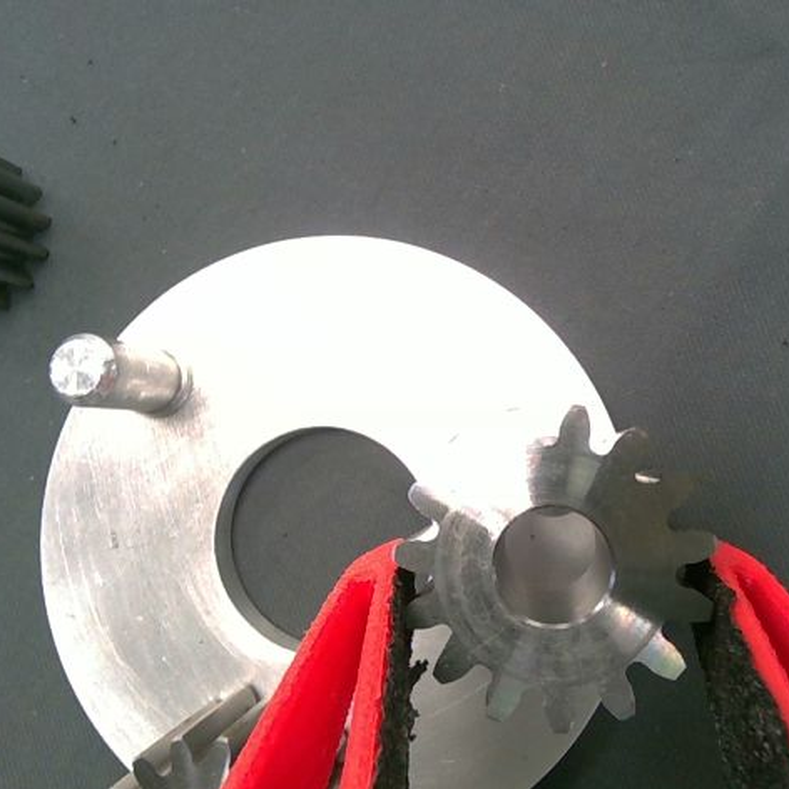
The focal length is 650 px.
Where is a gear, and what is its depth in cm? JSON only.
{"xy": [557, 619], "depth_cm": 8.1}
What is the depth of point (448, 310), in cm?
13.8
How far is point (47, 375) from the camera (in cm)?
15.4
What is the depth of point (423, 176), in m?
0.149
